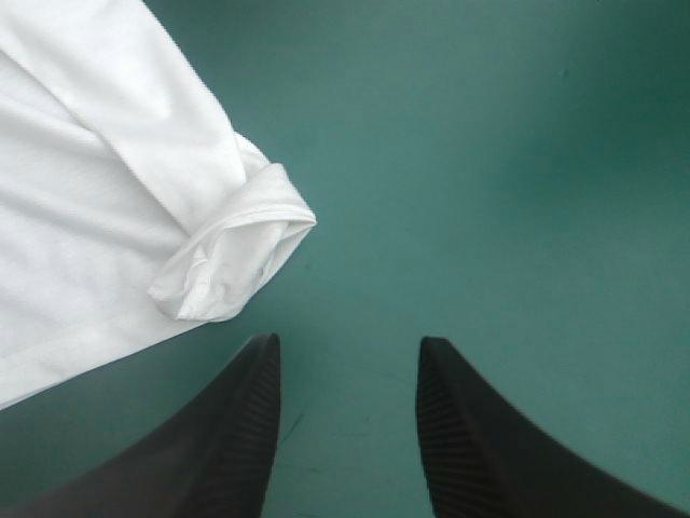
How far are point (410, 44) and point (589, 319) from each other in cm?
19.9

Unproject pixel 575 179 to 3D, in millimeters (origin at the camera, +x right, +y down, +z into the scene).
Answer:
(145, -34, 336)

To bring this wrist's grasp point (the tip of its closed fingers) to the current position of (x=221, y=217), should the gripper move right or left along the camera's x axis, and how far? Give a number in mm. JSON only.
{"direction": "left", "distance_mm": 58}

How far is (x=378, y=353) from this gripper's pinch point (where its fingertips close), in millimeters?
175

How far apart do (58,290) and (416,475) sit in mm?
207

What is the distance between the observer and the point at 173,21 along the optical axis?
0.982 ft

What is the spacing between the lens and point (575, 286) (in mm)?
325

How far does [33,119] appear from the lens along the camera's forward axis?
0.268m

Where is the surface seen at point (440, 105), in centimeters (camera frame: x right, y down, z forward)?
(5.9, -7.9, 32.5)

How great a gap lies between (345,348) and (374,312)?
2.5cm

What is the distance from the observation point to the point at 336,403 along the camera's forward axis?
0.935ft

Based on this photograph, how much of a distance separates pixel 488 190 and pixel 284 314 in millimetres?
144

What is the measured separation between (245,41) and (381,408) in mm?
219

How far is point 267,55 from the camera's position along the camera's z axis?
1.009 feet

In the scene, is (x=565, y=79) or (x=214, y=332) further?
(x=565, y=79)

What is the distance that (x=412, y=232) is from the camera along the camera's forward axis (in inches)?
12.16

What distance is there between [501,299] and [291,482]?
15.4 cm

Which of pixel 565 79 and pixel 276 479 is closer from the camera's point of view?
pixel 276 479

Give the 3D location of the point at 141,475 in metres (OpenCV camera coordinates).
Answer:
(-0.025, 0.030, 0.067)

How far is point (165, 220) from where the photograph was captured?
0.273 meters

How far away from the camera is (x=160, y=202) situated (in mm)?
262

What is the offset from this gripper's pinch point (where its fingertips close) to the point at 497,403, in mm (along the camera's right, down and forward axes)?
(25, -4, -32)

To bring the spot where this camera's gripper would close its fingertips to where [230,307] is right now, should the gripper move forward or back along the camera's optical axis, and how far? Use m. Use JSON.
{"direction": "forward", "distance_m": 0.136}

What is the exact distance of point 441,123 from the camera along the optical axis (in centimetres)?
32.4
